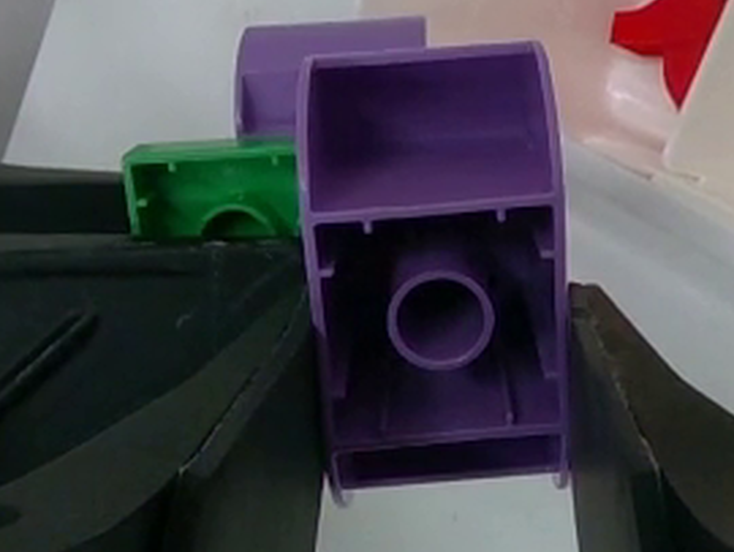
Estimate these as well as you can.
In this picture, how far from the camera is the spot at pixel (305,14)?
441 mm
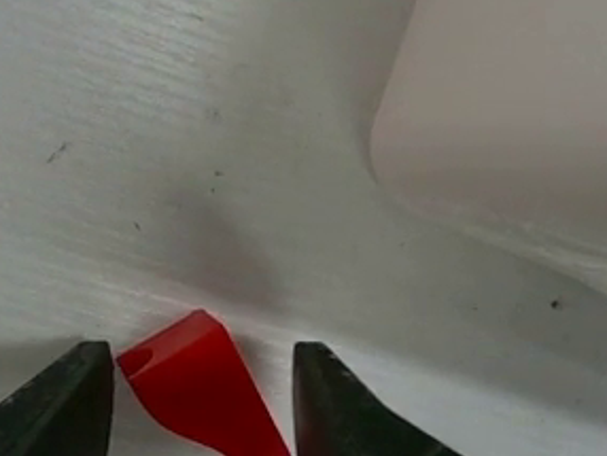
In this picture, how far from the camera is the spot at pixel (85,384)?
119 mm
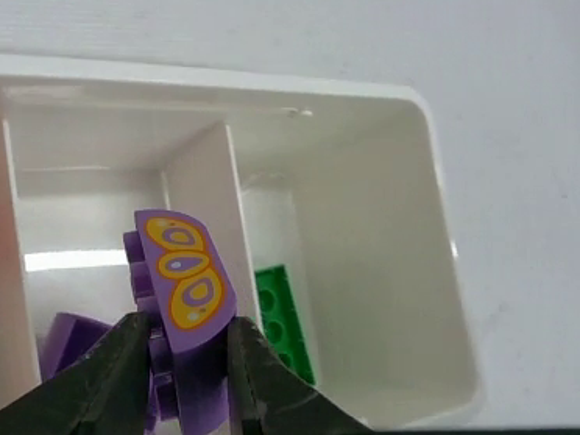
In this picture, how far from the camera is the spot at pixel (268,365)?
108 mm
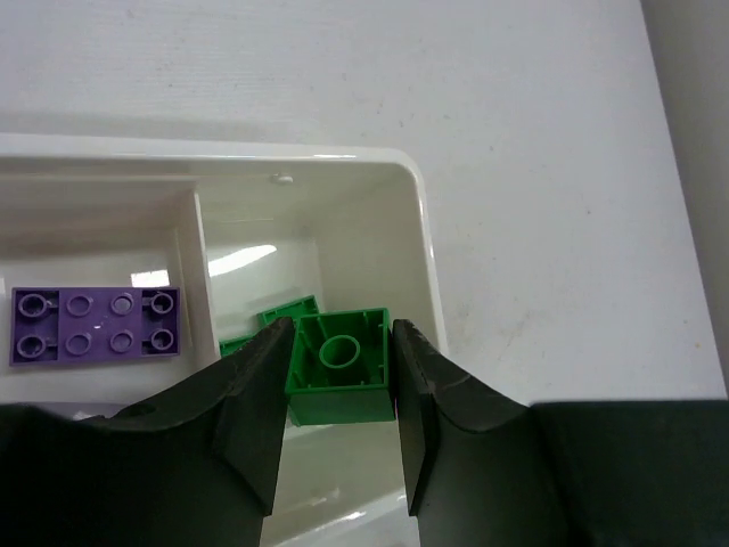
In this picture, how far from the camera is the spot at pixel (296,295)?
253 mm
